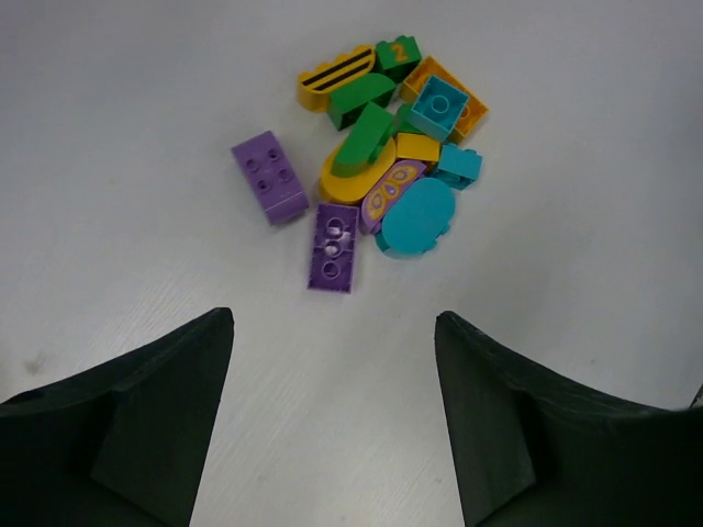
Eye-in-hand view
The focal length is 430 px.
How far away from the viewer does the spot at (x=71, y=126) sit? Reply in plain English. Answer: Seen from the camera, the spot at (x=71, y=126) lies at a depth of 31.3 cm.
How far do you reckon the spot at (x=645, y=376) is from the spot at (x=71, y=126)? Reply in plain English. Answer: In the real scene, the spot at (x=645, y=376) and the spot at (x=71, y=126) are separated by 49.1 cm, point to point.
Next, the distance between the spot at (x=702, y=303) and the spot at (x=353, y=289). Reply in plain English. Answer: Measured in 3D, the distance from the spot at (x=702, y=303) to the spot at (x=353, y=289) is 30.1 cm.
Depth to the spot at (x=645, y=376), please. Reply in plain English. Answer: The z-distance from the camera to the spot at (x=645, y=376) is 35.2 cm.
The spot at (x=330, y=97) to the spot at (x=307, y=164), how far? Reply in plain English. Answer: The vector from the spot at (x=330, y=97) to the spot at (x=307, y=164) has a length of 5.2 cm.
How far from the camera would you say the spot at (x=307, y=164) is? Reply in plain English. Answer: The camera is separated from the spot at (x=307, y=164) by 33.1 cm.
What is the depth value of the spot at (x=353, y=289)? Reply in plain English. Answer: The distance between the lens and the spot at (x=353, y=289) is 32.8 cm.
Checking: how far is the spot at (x=330, y=97) from my camera right now? Reply in plain English. Answer: In camera coordinates, the spot at (x=330, y=97) has a depth of 30.9 cm.
